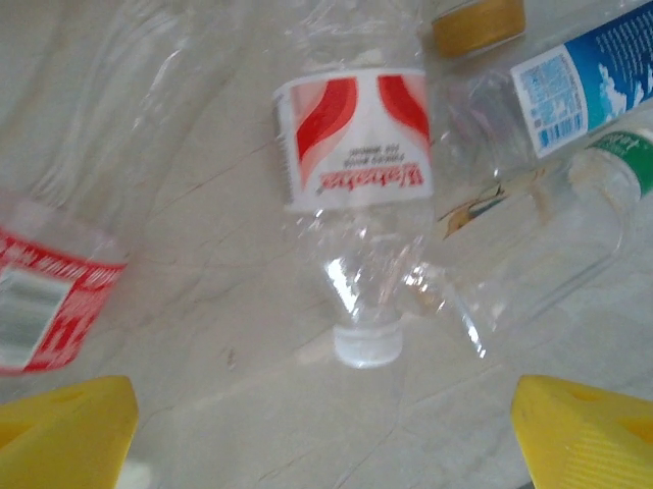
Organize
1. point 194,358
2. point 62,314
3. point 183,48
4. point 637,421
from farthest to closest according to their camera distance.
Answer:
point 194,358 → point 183,48 → point 62,314 → point 637,421

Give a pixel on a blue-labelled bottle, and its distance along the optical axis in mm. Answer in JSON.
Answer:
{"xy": [583, 87], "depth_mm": 172}

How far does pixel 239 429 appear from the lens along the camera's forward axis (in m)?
0.215

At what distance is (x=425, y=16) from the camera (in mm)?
207

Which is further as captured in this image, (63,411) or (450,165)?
(450,165)

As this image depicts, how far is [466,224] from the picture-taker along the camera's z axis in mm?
197

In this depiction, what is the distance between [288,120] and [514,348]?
0.200 metres

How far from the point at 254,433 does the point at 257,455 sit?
0.54 inches

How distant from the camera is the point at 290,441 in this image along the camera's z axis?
8.77 inches

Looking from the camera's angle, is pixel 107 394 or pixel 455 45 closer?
pixel 107 394

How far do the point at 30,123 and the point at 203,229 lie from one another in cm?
8.7

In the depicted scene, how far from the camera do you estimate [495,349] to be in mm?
246

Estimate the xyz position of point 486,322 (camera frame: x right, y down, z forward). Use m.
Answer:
(0.100, 0.047, 0.242)

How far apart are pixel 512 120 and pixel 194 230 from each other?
0.510ft

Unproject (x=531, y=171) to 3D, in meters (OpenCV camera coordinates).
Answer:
(0.099, -0.035, 0.188)

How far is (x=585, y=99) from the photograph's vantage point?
17.3cm

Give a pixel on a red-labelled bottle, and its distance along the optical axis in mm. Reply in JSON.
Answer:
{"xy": [45, 295], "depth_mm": 132}

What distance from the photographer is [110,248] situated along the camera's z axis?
0.484 ft

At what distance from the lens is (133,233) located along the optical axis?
0.190 meters

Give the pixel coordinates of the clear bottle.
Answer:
[351, 183]
